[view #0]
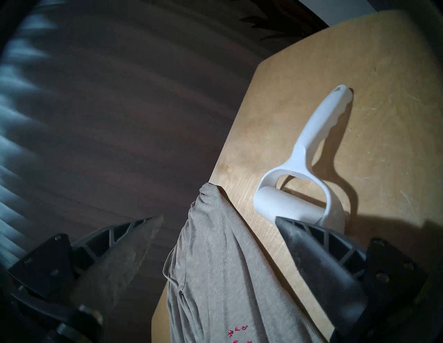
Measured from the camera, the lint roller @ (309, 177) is 16.1 cm away.
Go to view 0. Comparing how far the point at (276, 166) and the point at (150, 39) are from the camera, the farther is the point at (150, 39).
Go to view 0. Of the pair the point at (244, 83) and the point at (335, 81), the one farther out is the point at (244, 83).
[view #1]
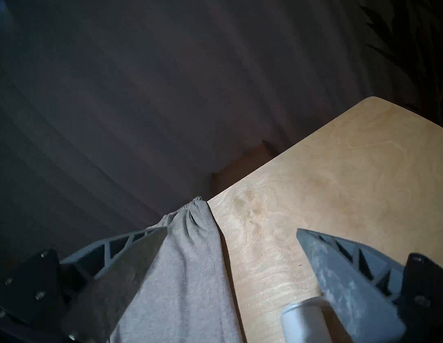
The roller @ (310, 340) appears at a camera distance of 14.6 cm.
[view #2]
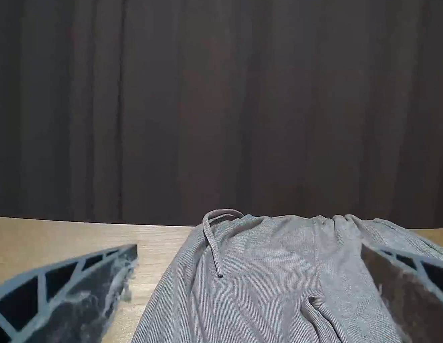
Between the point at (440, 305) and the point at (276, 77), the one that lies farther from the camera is the point at (276, 77).
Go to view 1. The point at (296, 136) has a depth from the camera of 108.3 cm.
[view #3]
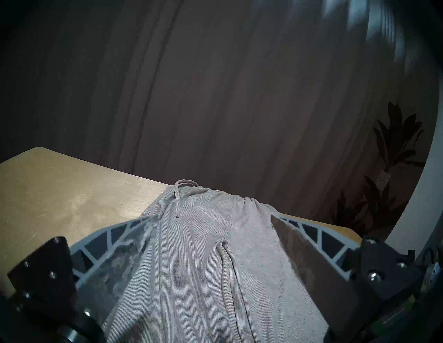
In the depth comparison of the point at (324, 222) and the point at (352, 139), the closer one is the point at (352, 139).
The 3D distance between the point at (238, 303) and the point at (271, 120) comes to 105.8 cm.
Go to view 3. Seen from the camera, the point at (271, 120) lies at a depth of 108.0 cm.
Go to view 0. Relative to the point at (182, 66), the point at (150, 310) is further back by 49.5 cm.
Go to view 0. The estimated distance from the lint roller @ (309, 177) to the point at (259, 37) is 122.5 cm.
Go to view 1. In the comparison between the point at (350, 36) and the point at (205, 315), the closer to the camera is the point at (205, 315).
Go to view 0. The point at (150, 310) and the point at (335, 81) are 217.2 cm apart.
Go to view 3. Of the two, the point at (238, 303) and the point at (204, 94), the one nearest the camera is the point at (238, 303).
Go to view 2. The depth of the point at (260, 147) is 115.2 cm.
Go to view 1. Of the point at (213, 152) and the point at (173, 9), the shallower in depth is the point at (173, 9).
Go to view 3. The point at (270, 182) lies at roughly 123.4 cm from the camera.
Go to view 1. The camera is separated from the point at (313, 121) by 103.3 cm.
